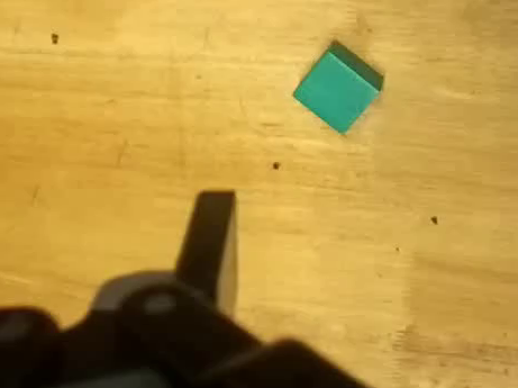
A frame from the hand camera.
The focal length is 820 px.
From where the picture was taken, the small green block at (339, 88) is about 42.2 cm away.
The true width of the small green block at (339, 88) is 3.6 cm.
